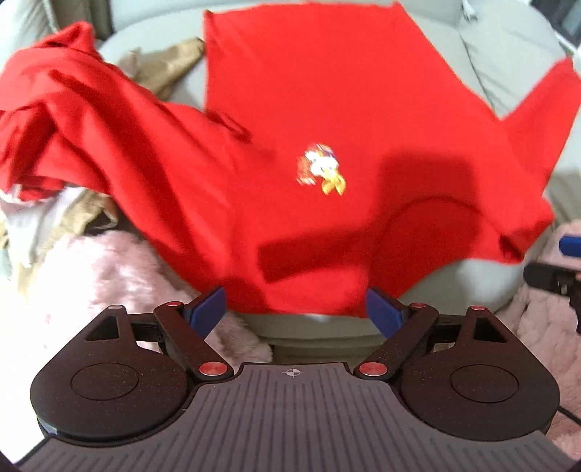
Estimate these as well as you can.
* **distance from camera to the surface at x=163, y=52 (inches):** 12
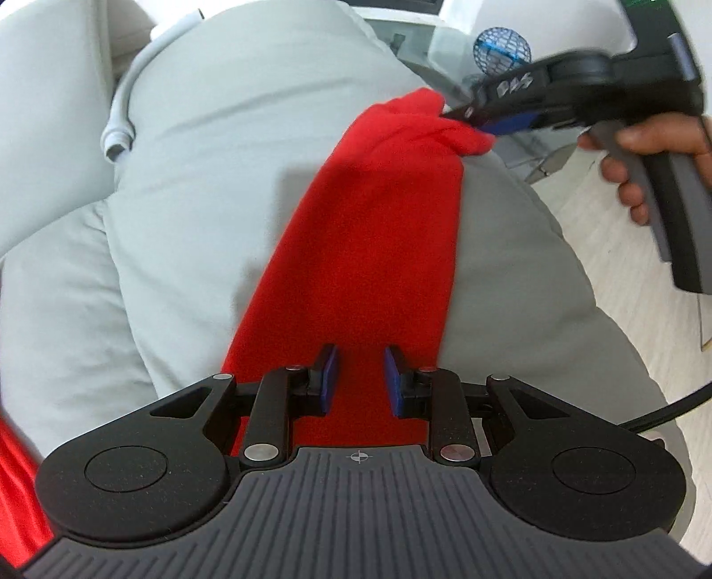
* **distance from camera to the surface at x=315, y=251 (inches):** 7
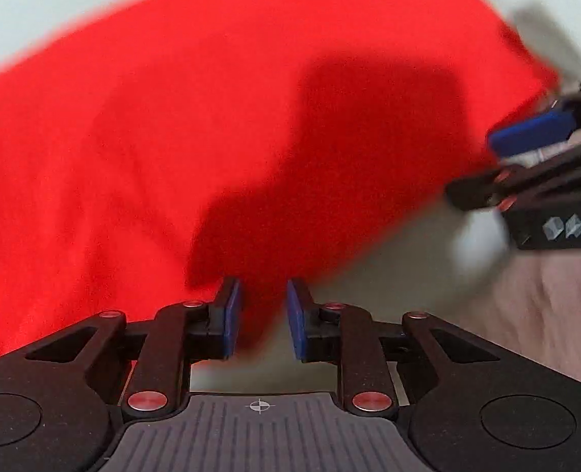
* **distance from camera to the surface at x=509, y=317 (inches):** 8
